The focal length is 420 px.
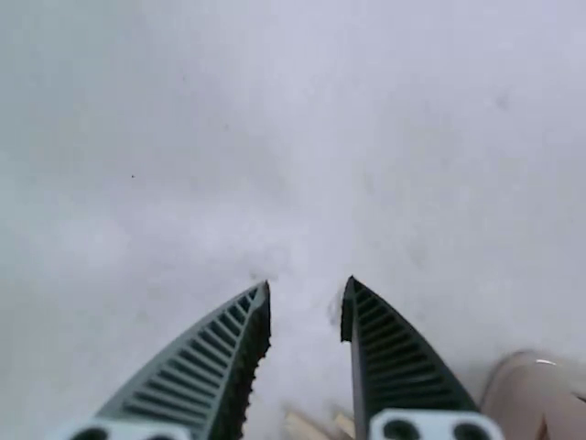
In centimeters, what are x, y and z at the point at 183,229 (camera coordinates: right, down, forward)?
(-4.1, 0.5, 16.9)

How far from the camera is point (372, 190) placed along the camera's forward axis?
0.570 ft

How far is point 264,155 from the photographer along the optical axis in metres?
0.167

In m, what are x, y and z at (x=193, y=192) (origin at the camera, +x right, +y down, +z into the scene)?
(-0.036, -0.010, 0.167)

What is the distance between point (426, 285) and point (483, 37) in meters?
0.104

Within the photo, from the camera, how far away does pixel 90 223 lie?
165 millimetres

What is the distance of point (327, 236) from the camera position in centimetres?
17.5

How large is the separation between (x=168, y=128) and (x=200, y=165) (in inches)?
0.73

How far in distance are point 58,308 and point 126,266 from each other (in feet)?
0.107

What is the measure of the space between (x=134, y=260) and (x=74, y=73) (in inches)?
2.91

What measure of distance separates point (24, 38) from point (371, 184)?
0.465 feet

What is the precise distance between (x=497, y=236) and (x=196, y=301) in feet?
0.435

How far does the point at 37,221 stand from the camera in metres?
0.163

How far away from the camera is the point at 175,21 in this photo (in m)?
0.155

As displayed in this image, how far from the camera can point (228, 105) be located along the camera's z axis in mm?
162

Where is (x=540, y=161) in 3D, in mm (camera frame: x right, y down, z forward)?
(109, -23, 178)

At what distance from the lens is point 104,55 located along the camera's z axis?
155mm

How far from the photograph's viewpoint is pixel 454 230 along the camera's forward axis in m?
0.180
